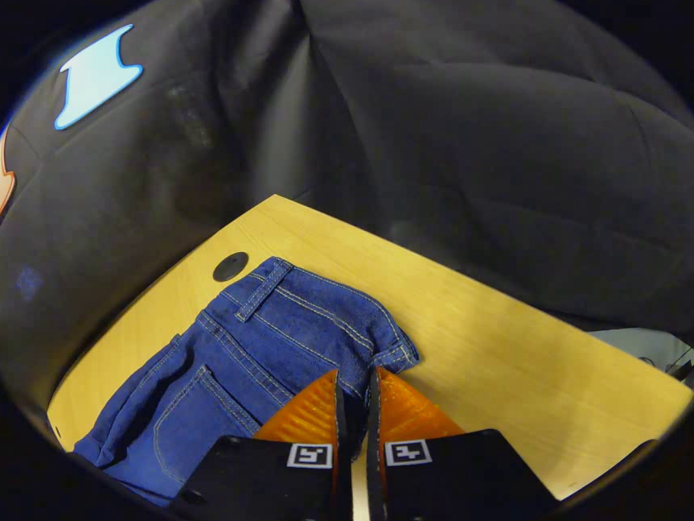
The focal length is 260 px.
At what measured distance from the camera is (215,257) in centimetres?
36.7

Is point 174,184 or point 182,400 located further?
point 174,184

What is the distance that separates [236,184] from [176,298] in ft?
0.889

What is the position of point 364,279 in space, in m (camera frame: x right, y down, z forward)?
(0.017, 0.020, 0.248)

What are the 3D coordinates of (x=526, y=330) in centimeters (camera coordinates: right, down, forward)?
(14.1, 6.3, 16.0)

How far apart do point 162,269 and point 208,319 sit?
9.90 inches

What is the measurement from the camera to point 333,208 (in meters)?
0.654

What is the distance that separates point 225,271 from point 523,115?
582 mm

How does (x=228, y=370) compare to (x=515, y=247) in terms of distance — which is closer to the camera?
(x=228, y=370)

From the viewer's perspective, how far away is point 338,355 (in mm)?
169

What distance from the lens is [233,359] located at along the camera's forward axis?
7.42 inches

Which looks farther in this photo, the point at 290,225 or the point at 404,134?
the point at 404,134

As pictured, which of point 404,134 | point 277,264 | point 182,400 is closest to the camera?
point 182,400

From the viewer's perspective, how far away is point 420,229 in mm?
678

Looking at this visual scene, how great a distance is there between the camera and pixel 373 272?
25.2cm

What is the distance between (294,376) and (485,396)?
0.449ft

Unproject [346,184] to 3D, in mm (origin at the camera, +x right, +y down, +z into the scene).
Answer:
(-3, -227, 648)

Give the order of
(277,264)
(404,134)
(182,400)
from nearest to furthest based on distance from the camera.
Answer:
1. (182,400)
2. (277,264)
3. (404,134)

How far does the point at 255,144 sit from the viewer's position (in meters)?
0.449

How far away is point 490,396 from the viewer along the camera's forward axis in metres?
0.133

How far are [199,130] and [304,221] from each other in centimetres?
27.8

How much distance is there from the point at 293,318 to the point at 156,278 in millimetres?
346

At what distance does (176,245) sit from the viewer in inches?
15.33
